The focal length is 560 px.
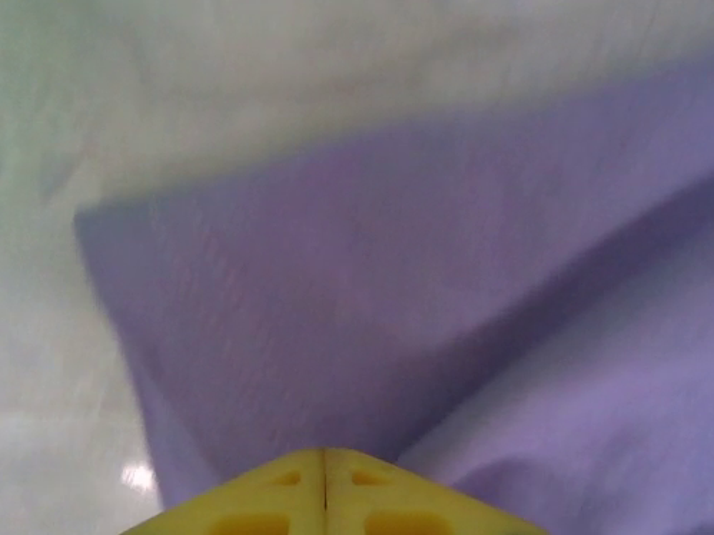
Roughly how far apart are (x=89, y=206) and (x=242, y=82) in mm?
36

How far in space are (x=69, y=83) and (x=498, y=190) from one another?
78mm

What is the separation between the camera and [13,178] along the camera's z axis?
0.099 m

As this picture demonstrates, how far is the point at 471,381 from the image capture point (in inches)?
4.28

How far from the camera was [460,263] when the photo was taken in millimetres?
103

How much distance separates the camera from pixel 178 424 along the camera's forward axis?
0.110 metres

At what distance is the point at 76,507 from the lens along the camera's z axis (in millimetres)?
114

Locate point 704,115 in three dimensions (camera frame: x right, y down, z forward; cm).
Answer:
(5.9, -2.6, 9.8)

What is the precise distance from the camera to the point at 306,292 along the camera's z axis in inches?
4.11

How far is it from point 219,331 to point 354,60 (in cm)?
5.5

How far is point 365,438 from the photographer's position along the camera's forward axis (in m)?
0.111

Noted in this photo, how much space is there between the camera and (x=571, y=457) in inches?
4.42

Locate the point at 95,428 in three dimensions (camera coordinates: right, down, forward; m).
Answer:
(-0.053, 0.033, 0.110)

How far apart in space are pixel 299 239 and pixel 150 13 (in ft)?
0.152

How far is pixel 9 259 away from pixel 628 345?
0.118m

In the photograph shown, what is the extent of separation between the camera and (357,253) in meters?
0.103

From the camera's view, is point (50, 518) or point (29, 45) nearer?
point (29, 45)

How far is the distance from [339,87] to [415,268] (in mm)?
35

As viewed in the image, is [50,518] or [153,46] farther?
[50,518]

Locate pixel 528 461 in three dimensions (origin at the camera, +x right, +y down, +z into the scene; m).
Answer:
(0.034, 0.038, 0.112)
